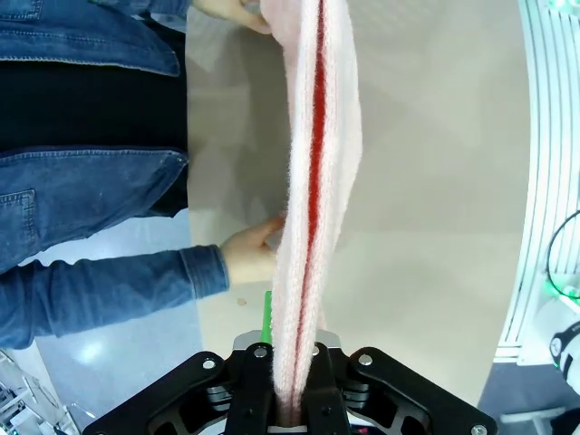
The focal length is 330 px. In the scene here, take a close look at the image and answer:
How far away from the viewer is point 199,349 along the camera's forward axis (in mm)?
1819

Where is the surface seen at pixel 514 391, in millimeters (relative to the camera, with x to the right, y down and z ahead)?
(1368, 1027, 1469)

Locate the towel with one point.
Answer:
(311, 208)

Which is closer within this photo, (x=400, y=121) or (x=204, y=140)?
(x=400, y=121)

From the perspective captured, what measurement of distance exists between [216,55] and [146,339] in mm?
1952

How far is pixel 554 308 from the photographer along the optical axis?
21.25 inches

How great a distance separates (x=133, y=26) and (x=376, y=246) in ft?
1.704

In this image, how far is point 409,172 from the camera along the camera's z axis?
484mm

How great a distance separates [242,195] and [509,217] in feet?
1.497

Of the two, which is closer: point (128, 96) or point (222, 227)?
point (128, 96)

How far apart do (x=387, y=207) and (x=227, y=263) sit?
0.261m

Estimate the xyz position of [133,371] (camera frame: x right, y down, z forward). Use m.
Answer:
(-1.151, 1.098, 2.078)

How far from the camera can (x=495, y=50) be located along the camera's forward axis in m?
0.398

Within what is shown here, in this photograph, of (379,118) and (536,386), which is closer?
(379,118)

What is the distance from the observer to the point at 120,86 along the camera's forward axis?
0.389 m

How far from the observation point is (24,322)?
1.055 feet

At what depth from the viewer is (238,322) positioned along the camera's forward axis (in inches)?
24.73

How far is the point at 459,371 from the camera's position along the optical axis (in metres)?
0.526
